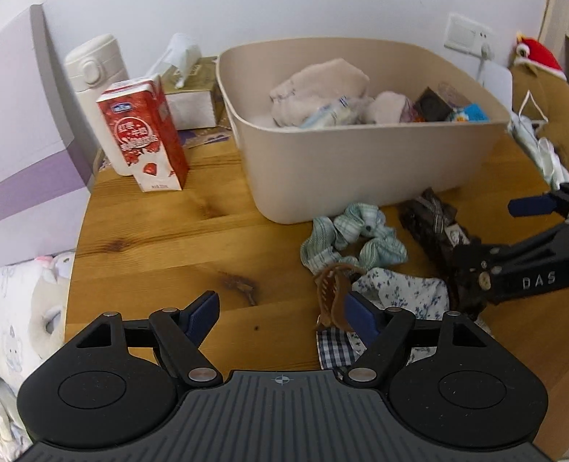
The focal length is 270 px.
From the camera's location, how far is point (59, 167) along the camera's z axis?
376 mm

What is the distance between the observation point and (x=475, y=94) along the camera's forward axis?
0.808ft

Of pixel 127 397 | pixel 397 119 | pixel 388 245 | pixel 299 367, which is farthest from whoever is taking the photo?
pixel 397 119

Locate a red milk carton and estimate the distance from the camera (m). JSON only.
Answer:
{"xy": [144, 135], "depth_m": 0.227}

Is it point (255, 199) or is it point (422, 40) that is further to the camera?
point (422, 40)

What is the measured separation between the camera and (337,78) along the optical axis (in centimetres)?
26.1

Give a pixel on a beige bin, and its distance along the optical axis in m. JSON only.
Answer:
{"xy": [356, 164], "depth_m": 0.193}

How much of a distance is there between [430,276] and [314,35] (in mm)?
453

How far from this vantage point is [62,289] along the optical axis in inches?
17.23

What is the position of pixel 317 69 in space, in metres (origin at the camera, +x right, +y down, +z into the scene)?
(0.037, -0.178, 0.258)

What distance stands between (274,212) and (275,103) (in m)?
0.165

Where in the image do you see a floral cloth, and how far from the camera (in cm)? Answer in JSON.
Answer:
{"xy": [403, 297], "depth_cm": 19.0}

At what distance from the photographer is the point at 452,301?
0.187m

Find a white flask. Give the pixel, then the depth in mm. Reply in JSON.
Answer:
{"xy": [95, 84], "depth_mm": 195}

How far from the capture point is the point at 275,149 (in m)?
0.171

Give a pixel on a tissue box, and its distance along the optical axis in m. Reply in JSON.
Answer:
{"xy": [189, 99], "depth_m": 0.318}

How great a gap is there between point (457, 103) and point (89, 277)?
1.657 ft

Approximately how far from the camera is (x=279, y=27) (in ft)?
1.256

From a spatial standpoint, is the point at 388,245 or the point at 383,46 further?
the point at 383,46

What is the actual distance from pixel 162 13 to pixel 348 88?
35.1cm

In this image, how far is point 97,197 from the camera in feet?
0.971

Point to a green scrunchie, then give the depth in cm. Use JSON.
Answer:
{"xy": [351, 238], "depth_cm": 22.6}

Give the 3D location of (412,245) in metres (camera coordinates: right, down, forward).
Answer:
(0.127, 0.014, 0.247)
